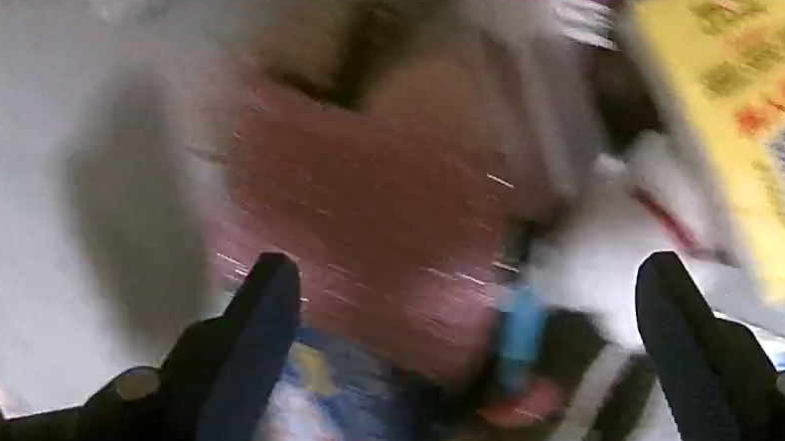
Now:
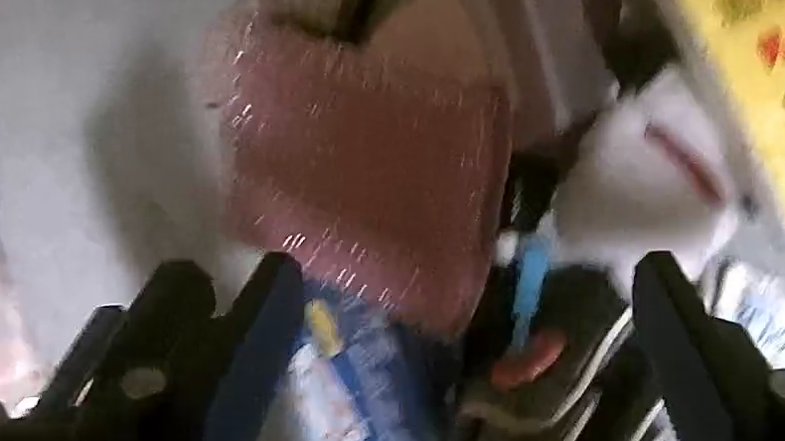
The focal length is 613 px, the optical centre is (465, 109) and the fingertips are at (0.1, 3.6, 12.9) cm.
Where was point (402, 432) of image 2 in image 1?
out of view
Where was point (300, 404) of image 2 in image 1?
out of view
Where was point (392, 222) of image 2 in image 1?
[390, 273]
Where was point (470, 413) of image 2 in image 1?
out of view
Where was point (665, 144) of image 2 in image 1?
[649, 204]
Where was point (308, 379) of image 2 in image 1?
[296, 419]
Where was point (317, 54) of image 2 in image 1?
[313, 110]
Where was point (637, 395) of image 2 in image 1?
[620, 429]
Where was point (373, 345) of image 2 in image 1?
[365, 389]
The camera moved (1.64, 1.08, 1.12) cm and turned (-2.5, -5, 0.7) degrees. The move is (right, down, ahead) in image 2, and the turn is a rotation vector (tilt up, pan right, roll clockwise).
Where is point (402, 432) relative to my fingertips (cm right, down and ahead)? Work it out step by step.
In image 1: out of view, so can't triangulate
Depth ≈ 21.2 cm
Right of the camera ≈ -2.4 cm
Down from the camera ≈ 12.5 cm
Offset = (right, down, depth) − fingertips = (-2.4, 12.5, 21.2) − (0.1, 3.6, 12.9) = (-2.5, 8.9, 8.3) cm
Between the fingers? no
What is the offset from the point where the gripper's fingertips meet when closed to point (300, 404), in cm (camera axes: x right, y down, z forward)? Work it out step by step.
In image 1: out of view, so can't triangulate
Depth ≈ 26.7 cm
Right of the camera ≈ -8.1 cm
Down from the camera ≈ 14.5 cm
Offset = (right, down, depth) − fingertips = (-8.1, 14.5, 26.7) − (0.1, 3.6, 12.9) = (-8.2, 10.9, 13.8) cm
Between the fingers? no
